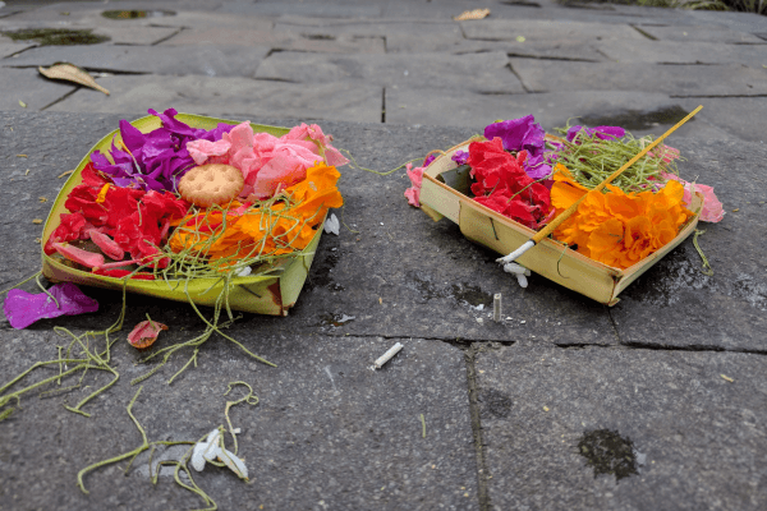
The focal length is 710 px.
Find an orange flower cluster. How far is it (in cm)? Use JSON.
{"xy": [263, 221], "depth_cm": 36.9}
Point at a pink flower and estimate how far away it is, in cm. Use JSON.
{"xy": [269, 156], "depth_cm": 41.5}
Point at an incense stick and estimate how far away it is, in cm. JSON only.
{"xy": [596, 189], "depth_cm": 37.3}
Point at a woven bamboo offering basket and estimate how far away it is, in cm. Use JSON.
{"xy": [519, 233], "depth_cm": 37.4}
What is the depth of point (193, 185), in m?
0.401
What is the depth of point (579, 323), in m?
0.368
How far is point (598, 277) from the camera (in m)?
0.350
